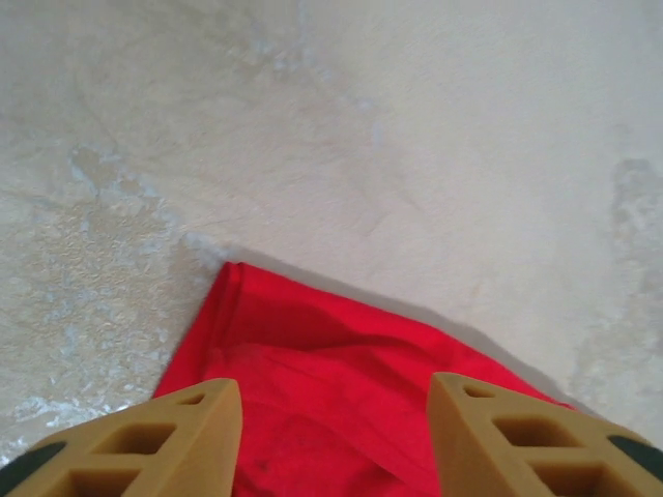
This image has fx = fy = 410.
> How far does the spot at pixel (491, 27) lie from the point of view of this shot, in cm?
around 23.7 centimetres
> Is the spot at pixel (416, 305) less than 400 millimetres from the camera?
yes
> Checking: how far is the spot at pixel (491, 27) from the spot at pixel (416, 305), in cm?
around 17.0 centimetres
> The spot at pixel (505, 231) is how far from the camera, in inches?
around 9.9 inches
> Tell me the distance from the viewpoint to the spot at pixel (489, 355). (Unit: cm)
around 25.2 centimetres
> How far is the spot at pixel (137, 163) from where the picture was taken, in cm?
around 15.6 centimetres
